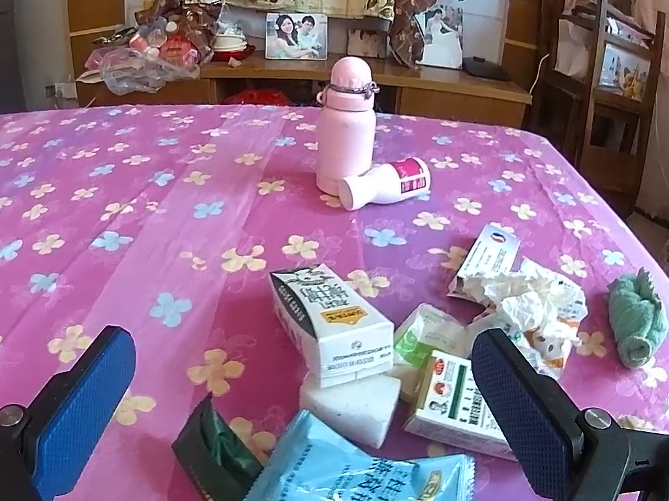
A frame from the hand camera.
### Reading the photo left to right like a line of English text, do you come to the green packet at (220, 466) before or after the photo's centre?
Before.

### Panning which way, left or right, would carry the green packet at (220, 466) out of view before it ever reaches the centre?
Right.

### Would the pink bottle at (343, 131) need a longer hook than the green packet at (220, 466) to pull it in to the camera?
Yes.

### In a y-up frame laid over the photo, is the y component of the offset vector from the pink bottle at (343, 131) toward the white sponge at (358, 410) positive or negative?
Negative.

### For which would a laser rangefinder at the camera measure a longer light flight time: the pink bottle at (343, 131) or the green packet at (220, 466)?
The pink bottle.

